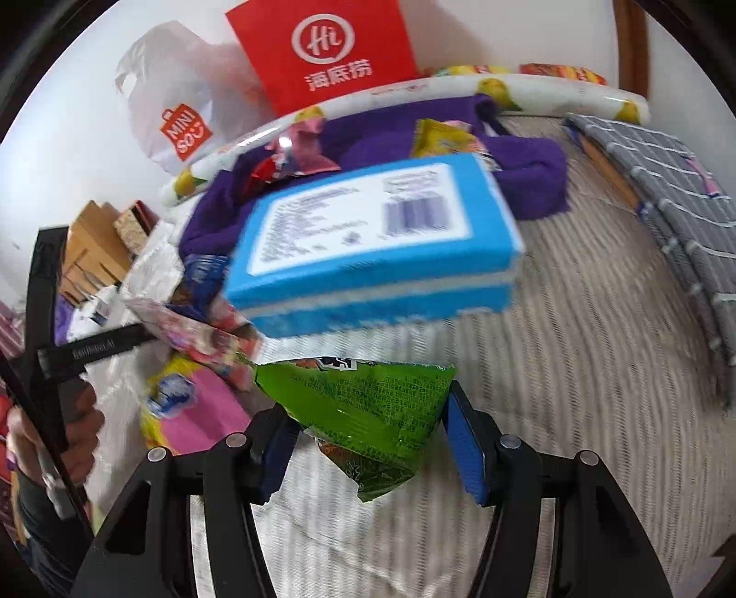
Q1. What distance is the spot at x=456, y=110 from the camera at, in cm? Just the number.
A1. 26.6

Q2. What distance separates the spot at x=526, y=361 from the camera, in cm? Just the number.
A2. 13.5

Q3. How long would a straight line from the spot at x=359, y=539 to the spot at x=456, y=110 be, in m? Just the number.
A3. 0.406

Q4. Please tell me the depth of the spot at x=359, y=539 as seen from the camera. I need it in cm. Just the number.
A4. 10.8

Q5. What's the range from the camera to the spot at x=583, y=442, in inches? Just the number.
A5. 4.1

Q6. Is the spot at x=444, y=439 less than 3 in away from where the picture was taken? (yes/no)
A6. No

